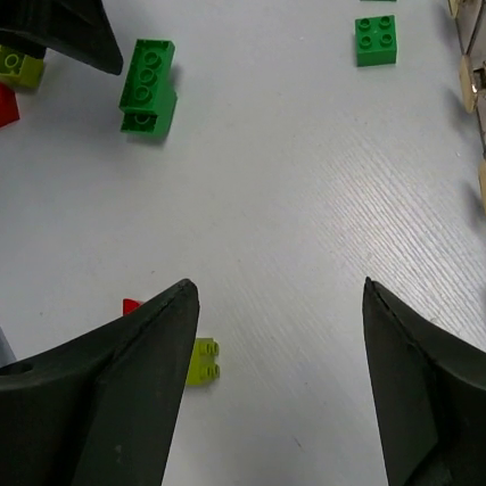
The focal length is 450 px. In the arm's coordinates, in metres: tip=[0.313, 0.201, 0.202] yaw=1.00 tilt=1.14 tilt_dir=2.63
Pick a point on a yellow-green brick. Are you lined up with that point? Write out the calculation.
Yellow-green brick: pixel (14, 68)
Where the gripper would land if lowered vertically: (325, 326)
Gap right in the picture ≈ -0.280 m
Gap up in the picture ≈ 0.231 m
Picture right, in the arm's axes = (cos(yaw), sin(yaw)) = (cos(1.00), sin(1.00)) = (0.540, 0.841)
Picture up, in the arm's axes = (-sin(yaw), cos(yaw)) = (-0.841, 0.540)
Move = gap right * picture right + gap up * picture up = -0.280 * (0.540, 0.841) + 0.231 * (-0.841, 0.540) = (-0.345, -0.111) m
New position = tip + move = (0.313, 0.201) + (-0.345, -0.111) = (-0.032, 0.090) m
Length of the move = sqrt((-0.345)^2 + (-0.111)^2) = 0.362 m
Lined up (within 0.02 m)? 0.362 >= 0.02, so no
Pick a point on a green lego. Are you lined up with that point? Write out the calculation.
Green lego: pixel (375, 32)
Where the gripper would land if lowered vertically: (325, 326)
Gap right in the picture ≈ 0.045 m
Gap up in the picture ≈ 0.228 m
Picture right, in the arm's axes = (cos(yaw), sin(yaw)) = (cos(1.00), sin(1.00)) = (0.540, 0.841)
Picture up, in the arm's axes = (-sin(yaw), cos(yaw)) = (-0.841, 0.540)
Move = gap right * picture right + gap up * picture up = 0.045 * (0.540, 0.841) + 0.228 * (-0.841, 0.540) = (-0.167, 0.161) m
New position = tip + move = (0.313, 0.201) + (-0.167, 0.161) = (0.146, 0.362) m
Length of the move = sqrt((-0.167)^2 + 0.161^2) = 0.232 m
Lined up (within 0.02 m)? 0.232 >= 0.02, so no
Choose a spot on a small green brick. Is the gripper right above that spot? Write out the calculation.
Small green brick: pixel (147, 95)
Where the gripper would land if lowered vertically: (325, 326)
Gap right in the picture ≈ -0.138 m
Gap up in the picture ≈ 0.181 m
Picture right, in the arm's axes = (cos(yaw), sin(yaw)) = (cos(1.00), sin(1.00)) = (0.540, 0.841)
Picture up, in the arm's axes = (-sin(yaw), cos(yaw)) = (-0.841, 0.540)
Move = gap right * picture right + gap up * picture up = -0.138 * (0.540, 0.841) + 0.181 * (-0.841, 0.540) = (-0.227, -0.018) m
New position = tip + move = (0.313, 0.201) + (-0.227, -0.018) = (0.086, 0.183) m
Length of the move = sqrt((-0.227)^2 + (-0.018)^2) = 0.228 m
Lined up (within 0.02 m)? 0.228 >= 0.02, so no
